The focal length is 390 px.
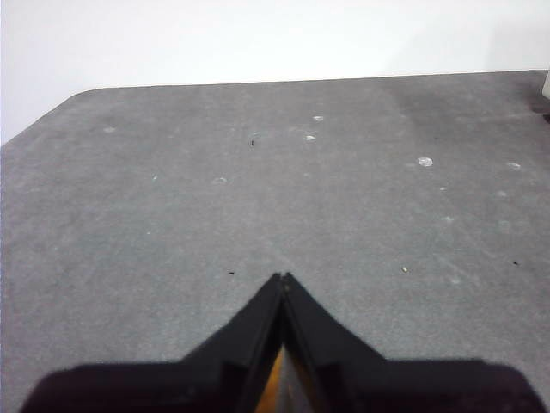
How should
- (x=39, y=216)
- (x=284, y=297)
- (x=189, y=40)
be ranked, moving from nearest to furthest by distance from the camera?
(x=284, y=297) < (x=39, y=216) < (x=189, y=40)

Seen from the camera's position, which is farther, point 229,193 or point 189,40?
point 189,40

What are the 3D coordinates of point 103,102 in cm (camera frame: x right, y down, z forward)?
(-30.6, -17.9, 67.4)

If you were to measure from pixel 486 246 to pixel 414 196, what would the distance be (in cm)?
8.7

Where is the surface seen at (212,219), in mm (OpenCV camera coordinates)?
(-65, 12, 370)

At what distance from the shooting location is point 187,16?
26.54 inches

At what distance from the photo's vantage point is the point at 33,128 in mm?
590

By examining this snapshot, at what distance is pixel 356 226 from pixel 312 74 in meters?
0.464

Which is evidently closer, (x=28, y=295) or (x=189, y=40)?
(x=28, y=295)

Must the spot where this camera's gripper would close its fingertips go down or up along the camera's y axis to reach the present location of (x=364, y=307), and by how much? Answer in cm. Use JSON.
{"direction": "down", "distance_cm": 4.0}

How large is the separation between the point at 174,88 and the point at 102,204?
395 millimetres

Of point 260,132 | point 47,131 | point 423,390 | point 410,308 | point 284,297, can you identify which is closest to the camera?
point 423,390

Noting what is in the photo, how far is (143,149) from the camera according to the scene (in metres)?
0.509

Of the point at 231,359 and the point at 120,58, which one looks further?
the point at 120,58

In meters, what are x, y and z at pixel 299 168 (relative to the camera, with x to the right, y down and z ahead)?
(0.021, -0.045, 0.448)

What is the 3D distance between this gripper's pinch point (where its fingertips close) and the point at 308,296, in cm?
1.7

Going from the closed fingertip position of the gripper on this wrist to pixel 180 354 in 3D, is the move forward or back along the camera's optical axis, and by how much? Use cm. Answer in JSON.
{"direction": "forward", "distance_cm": 12.4}

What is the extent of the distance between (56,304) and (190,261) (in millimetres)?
100

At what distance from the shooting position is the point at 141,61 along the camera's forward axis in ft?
2.340

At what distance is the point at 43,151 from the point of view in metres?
0.517

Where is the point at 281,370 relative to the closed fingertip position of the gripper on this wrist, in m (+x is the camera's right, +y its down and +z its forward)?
(-0.001, 0.069, 0.112)

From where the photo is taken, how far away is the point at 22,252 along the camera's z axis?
0.340 meters

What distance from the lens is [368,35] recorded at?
0.697 metres

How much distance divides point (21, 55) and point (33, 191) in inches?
16.54

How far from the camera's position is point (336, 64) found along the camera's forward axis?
0.722 meters

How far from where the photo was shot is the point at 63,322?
0.274 m

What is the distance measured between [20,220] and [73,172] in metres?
0.098
